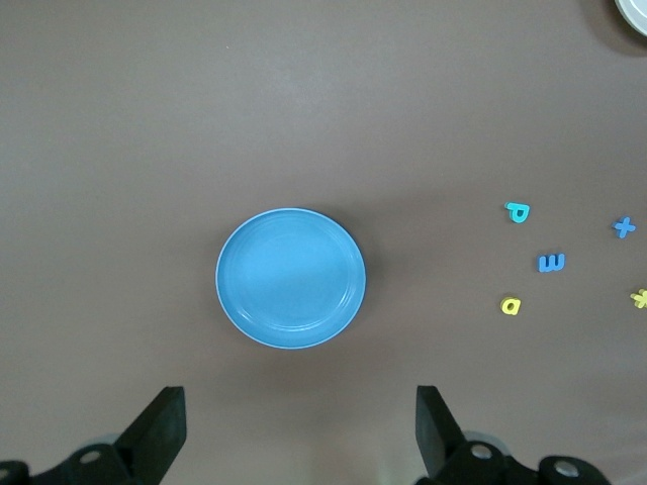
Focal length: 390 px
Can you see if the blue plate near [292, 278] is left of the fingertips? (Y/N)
Y
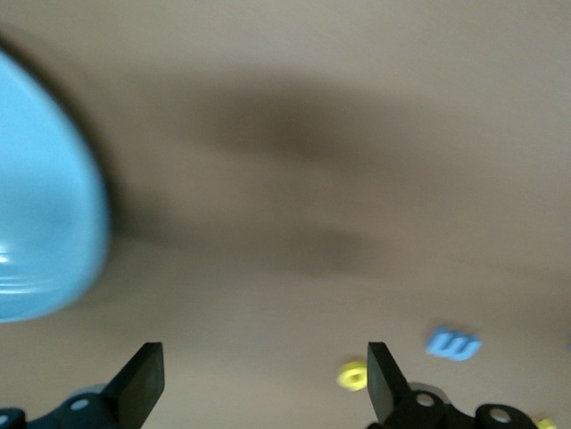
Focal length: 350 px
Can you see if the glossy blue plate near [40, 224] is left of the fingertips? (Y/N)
Y
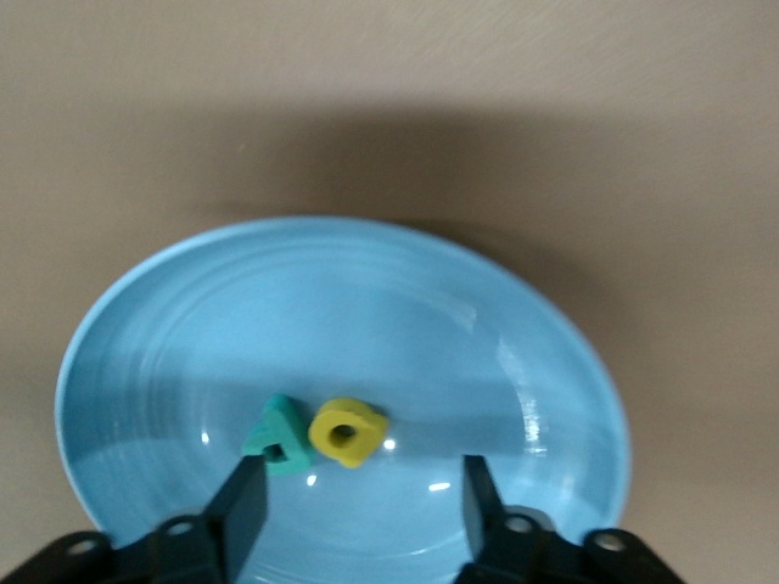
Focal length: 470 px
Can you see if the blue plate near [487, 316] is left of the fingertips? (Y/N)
N
